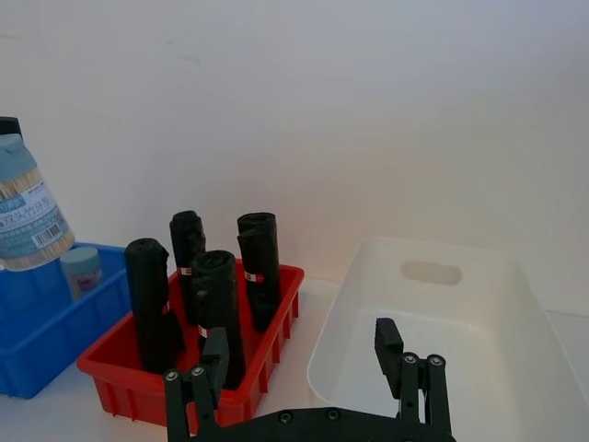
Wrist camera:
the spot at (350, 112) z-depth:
19.9 in.
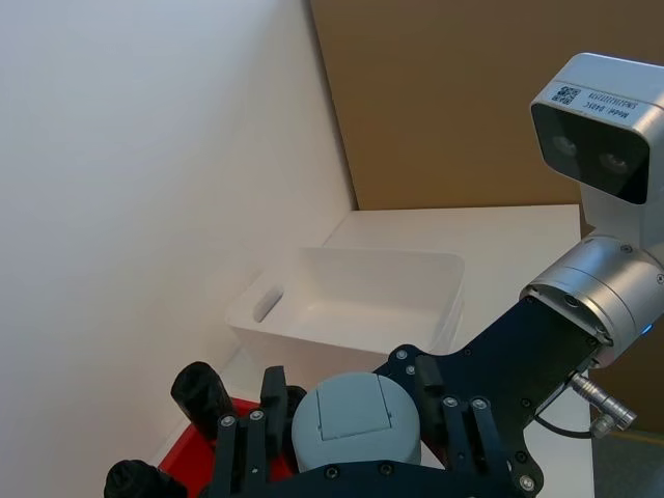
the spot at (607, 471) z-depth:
39.6 in.
